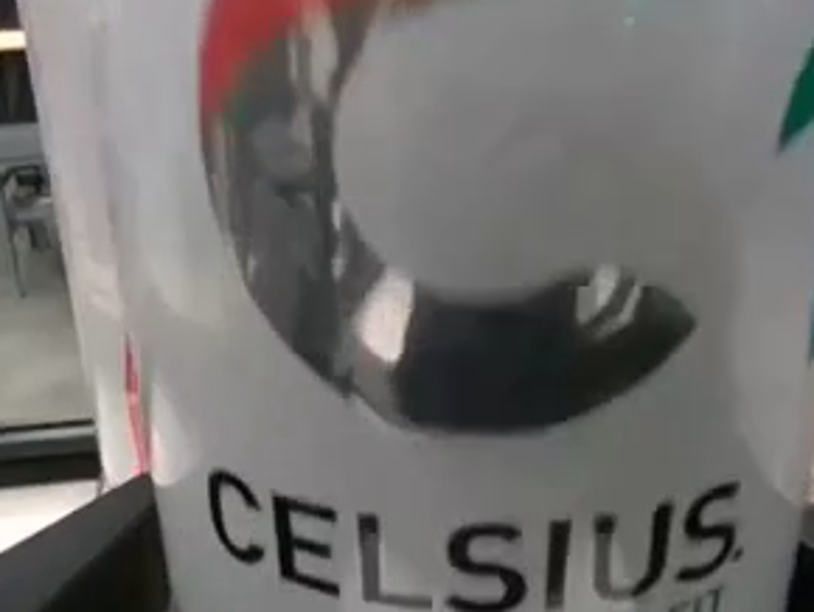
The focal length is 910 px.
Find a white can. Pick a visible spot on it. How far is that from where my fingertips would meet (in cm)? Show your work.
Where the fingertips would meet: at (435, 511), depth ~ 11.0 cm
White can: at (489, 119), depth ~ 4.8 cm
Forward = object depth - fingertip depth = 4.8 - 11.0 = -6.2 cm
Right of the fingertips ~ -0.3 cm
Down from the fingertips ~ -3.1 cm
Total distance = sqrt(forward**2 + right**2 + down**2) = sqrt((-6.2)**2 + (-0.3)**2 + (-3.1)**2) = 6.9 cm
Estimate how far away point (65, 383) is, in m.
2.223
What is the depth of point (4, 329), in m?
2.550
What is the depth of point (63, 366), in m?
2.311
